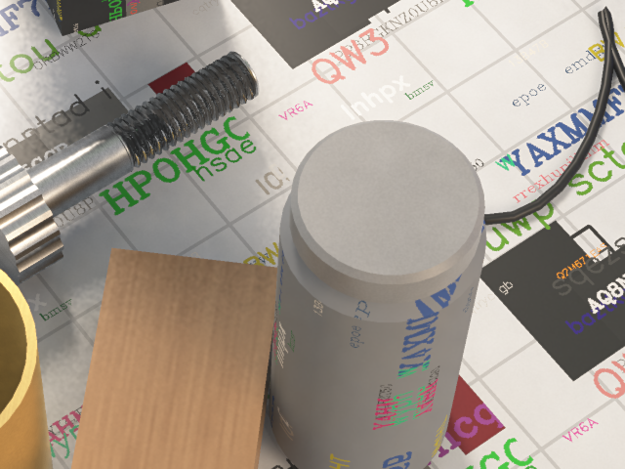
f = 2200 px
How far into the scene is the bolt at [107, 160], counting from the camera? Reply in plain English.
Judging by eye, the bolt at [107, 160] is 78.8 cm from the camera.

Distance between the bolt at [107, 160] and the spot at [606, 419] please
Reply in plain English.
Going straight from the bolt at [107, 160] to the spot at [606, 419] covers 20.0 cm.

Compared with the spot at [328, 264], is the spot at [58, 422] farther from the camera? Answer yes or no.
yes

The spot at [600, 166] is how far from the camera? Reply in plain English.
The z-distance from the camera to the spot at [600, 166] is 83.4 cm.

What distance is the jar at [374, 297] from the camera at? Reply in plain English.
The camera sees the jar at [374, 297] at a depth of 64.5 cm.

Tell which is farther away: the spot at [606, 419] or the spot at [356, 338]. Reply in plain English.
Checking the spot at [606, 419] against the spot at [356, 338], the farther from the camera turns out to be the spot at [606, 419].

At what distance from the camera does the spot at [427, 396] appear? Reply in plain English.
Measured from the camera, the spot at [427, 396] is 70.4 cm away.

what is distance between the jar at [374, 297] and the spot at [328, 264]
Reply in plain English.
The spot at [328, 264] lies at a distance from the jar at [374, 297] of about 1.7 cm.

